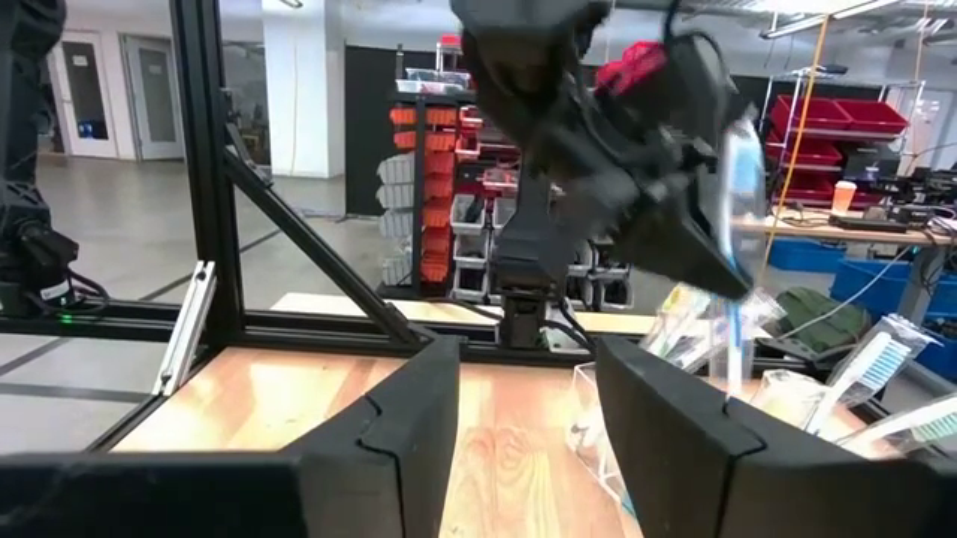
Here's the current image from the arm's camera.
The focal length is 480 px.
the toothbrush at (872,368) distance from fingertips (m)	0.255
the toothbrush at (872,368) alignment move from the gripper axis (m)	right by 0.203 and down by 0.085
